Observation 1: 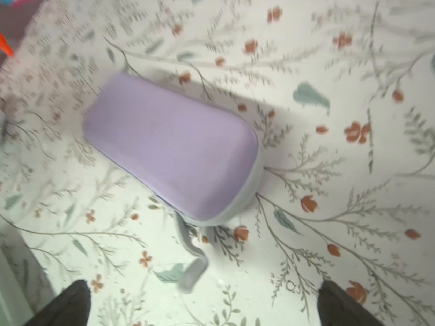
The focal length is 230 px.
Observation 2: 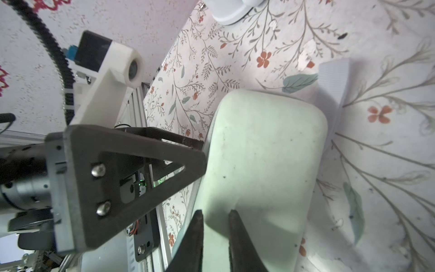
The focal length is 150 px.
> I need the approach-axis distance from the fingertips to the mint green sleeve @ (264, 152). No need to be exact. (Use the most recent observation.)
14 millimeters
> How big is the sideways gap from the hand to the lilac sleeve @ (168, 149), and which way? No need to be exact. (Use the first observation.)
Left by 28 millimeters
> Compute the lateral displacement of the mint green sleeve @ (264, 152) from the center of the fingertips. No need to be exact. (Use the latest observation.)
Right by 28 millimeters
